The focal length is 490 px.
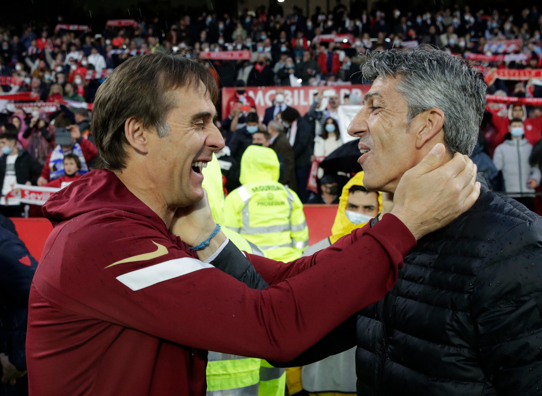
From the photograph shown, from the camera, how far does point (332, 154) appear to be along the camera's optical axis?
6504 millimetres

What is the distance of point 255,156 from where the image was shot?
550 cm

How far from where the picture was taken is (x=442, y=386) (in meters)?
1.54

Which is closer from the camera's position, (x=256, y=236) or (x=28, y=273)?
(x=28, y=273)

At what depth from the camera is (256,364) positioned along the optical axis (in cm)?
313

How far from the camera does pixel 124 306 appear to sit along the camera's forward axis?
135 centimetres

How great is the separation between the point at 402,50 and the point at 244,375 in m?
2.18

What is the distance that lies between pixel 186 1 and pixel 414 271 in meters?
25.7

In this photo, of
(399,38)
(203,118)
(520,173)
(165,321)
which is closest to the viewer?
(165,321)

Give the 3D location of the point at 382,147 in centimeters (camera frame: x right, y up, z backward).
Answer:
(43, 20, -187)

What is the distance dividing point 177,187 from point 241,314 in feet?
1.93

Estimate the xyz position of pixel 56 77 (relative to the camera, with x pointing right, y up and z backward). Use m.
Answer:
(-6.09, 3.42, -13.83)

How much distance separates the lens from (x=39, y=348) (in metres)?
1.49

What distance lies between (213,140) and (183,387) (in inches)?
33.0

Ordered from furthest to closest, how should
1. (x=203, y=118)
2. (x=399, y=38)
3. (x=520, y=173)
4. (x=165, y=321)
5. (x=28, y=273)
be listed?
(x=399, y=38) > (x=520, y=173) > (x=28, y=273) > (x=203, y=118) > (x=165, y=321)

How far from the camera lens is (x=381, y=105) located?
6.15 feet

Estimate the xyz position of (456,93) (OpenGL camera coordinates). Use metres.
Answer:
(0.66, 0.37, -1.75)

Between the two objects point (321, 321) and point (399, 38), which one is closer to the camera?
point (321, 321)

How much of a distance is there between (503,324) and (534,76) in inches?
445

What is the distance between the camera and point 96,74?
14.7m

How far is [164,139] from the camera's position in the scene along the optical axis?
1672mm

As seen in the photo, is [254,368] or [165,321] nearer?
[165,321]

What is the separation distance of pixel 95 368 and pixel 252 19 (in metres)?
20.1
